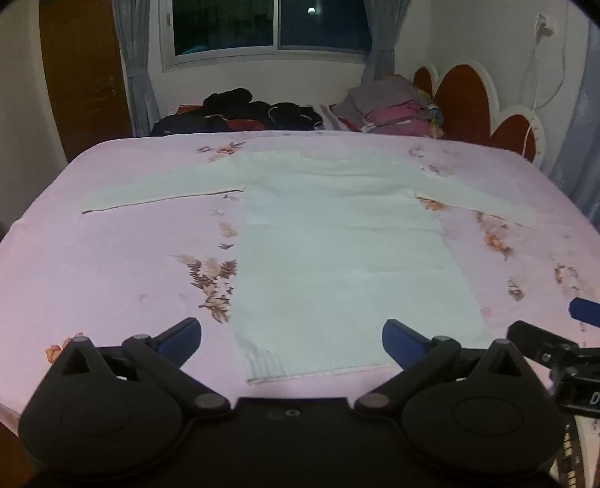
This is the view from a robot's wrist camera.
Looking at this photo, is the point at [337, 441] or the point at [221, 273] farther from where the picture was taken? point at [221, 273]
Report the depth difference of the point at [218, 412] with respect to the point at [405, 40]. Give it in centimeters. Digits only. -160.2
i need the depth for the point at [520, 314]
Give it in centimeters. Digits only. 35.3
